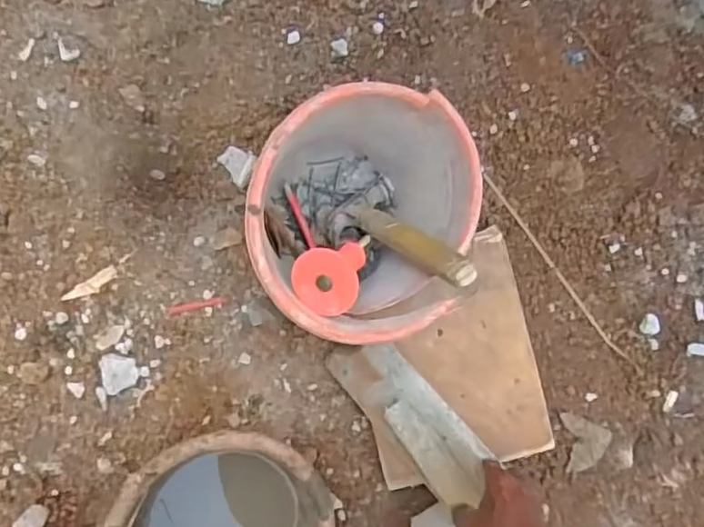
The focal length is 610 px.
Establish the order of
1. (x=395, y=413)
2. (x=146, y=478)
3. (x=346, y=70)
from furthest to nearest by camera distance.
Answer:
(x=346, y=70)
(x=395, y=413)
(x=146, y=478)

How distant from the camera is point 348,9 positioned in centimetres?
88.6

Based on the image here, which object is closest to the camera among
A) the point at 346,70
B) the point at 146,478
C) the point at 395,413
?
the point at 146,478

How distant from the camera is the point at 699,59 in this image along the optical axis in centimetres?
91.0

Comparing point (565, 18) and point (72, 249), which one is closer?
point (72, 249)

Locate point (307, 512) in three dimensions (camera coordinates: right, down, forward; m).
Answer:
(-0.053, 0.303, 0.745)

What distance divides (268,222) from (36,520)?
496mm

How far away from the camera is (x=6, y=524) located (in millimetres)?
798

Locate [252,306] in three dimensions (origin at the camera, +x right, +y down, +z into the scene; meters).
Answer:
(-0.136, 0.059, 0.841)

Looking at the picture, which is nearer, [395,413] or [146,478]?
[146,478]

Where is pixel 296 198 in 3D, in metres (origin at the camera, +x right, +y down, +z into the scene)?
(-0.074, -0.088, 0.827)

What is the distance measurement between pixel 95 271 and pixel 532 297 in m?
0.611

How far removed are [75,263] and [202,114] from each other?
0.261 meters

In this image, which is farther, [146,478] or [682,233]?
[682,233]

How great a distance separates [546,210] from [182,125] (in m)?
0.535

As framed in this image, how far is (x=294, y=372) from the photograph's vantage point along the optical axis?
85.8 centimetres

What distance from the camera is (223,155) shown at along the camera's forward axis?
0.833 m

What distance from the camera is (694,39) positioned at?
0.904 metres

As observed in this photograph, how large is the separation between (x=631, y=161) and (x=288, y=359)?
583 mm

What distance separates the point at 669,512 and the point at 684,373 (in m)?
0.206

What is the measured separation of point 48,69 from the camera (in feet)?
2.695

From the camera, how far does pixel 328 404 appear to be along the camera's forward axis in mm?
867

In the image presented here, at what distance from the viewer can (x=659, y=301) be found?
928mm
